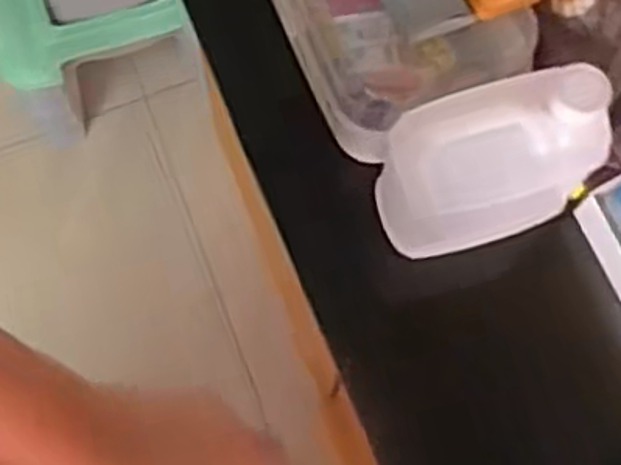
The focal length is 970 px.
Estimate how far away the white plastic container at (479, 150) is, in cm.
75.0
